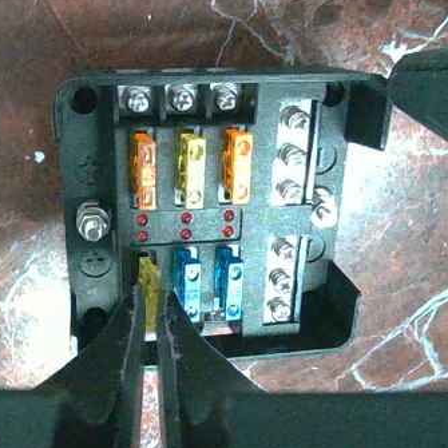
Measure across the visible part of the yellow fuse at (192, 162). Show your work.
Real span ≈ 1.9 cm
Edges: (192, 134), (192, 207)
Span in pixels = 207 - 134 = 73 px
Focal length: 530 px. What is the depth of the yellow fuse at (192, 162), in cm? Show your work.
Distance = focal length × real span / span in pixels = 530 × 1.9 / 73 = 13.8 cm
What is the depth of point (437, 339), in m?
0.210
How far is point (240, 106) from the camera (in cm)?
14.1
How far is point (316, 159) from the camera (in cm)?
14.6
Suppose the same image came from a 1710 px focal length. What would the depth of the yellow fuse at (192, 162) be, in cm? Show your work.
Distance = focal length × real span / span in pixels = 1710 × 1.9 / 73 = 44.5 cm
